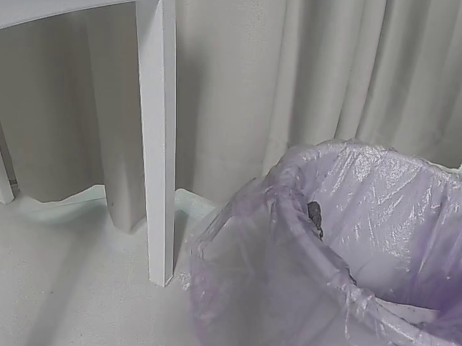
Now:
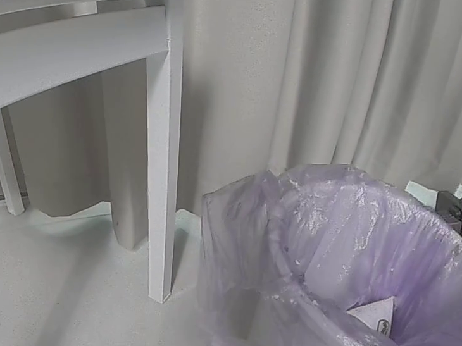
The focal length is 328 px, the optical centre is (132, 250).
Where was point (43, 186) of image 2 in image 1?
[33, 170]
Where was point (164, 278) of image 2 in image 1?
[165, 259]
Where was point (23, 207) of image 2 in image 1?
[12, 195]
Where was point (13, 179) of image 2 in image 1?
[1, 165]
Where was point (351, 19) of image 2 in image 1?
out of view
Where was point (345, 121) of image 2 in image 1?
[348, 88]
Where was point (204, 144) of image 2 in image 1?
[201, 117]
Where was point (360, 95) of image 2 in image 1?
[362, 60]
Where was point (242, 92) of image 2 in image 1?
[239, 58]
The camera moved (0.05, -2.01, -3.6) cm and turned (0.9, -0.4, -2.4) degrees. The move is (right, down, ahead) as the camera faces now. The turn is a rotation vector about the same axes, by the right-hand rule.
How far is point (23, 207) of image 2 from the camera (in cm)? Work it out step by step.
Same point in image 1: (12, 195)
Lens distortion: too large to triangulate
Depth ≈ 67.9 cm
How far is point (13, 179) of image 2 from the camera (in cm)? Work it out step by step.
Same point in image 1: (1, 165)
Lens distortion: too large to triangulate
Depth ≈ 62.8 cm
